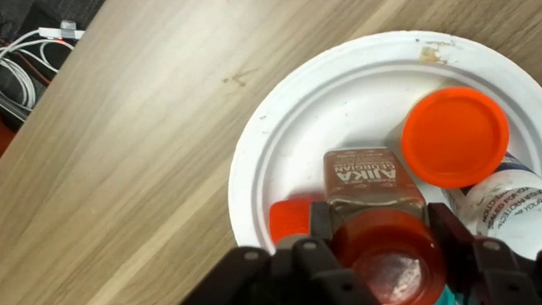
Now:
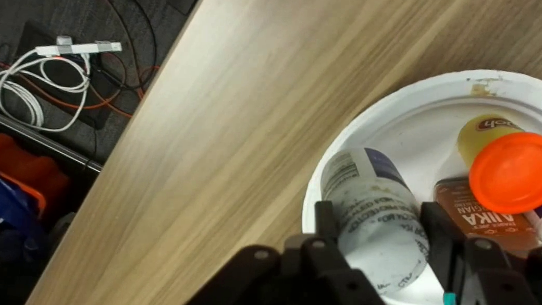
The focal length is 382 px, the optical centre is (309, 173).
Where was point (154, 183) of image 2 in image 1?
[94, 125]
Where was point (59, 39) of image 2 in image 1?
[64, 23]
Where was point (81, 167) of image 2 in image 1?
hidden
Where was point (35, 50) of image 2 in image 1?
[38, 31]
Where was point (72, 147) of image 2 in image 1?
hidden
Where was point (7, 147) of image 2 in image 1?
out of view
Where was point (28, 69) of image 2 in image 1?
[27, 48]
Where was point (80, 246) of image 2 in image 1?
[5, 190]
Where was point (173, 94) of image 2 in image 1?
[125, 21]
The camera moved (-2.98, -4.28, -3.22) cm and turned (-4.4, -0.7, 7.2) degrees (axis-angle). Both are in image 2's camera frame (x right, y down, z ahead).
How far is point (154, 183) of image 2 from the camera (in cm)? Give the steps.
Same point in image 1: (94, 125)
Lens distortion: small
Without the rotation = (94, 125) rotated by (4.4, 0.7, -7.2) degrees = (92, 123)
Parallax in x = 92 - 154 = -62 px
Pixels from centre = 92 - 309 = -217 px
Depth = (focal length * move right - pixels from centre * move ahead) / parallax = (382 * (-2.98) - (-217) * (-3.22)) / (-62) = (-1138.36 - 698.74) / (-62) = -1837.1 / (-62) = 29.6 cm
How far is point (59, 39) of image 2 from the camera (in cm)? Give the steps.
Same point in image 1: (64, 23)
Lens distortion: small
Without the rotation = (64, 23) rotated by (4.4, 0.7, -7.2) degrees = (44, 22)
Parallax in y = 22 - 39 = -17 px
Pixels from centre = 22 - 173 = -151 px
Depth = (focal length * move down - pixels from centre * move ahead) / parallax = (382 * (-4.28) - (-151) * (-3.22)) / (-17) = (-1634.96 - 486.22) / (-17) = -2121.18 / (-17) = 124.8 cm
